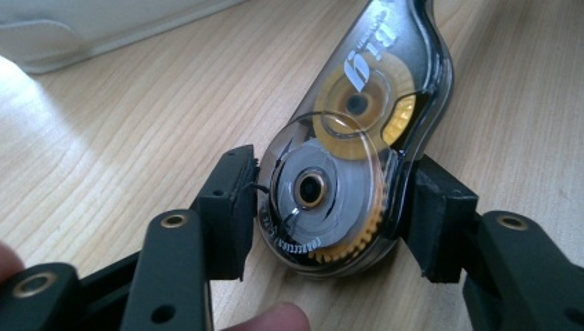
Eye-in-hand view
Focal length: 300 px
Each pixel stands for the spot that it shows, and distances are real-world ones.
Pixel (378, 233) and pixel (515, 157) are 8 centimetres apart.
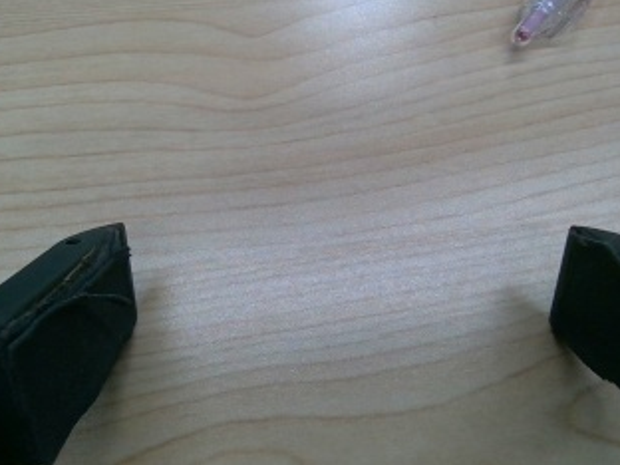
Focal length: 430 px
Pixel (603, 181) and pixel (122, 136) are 13 centimetres apart.
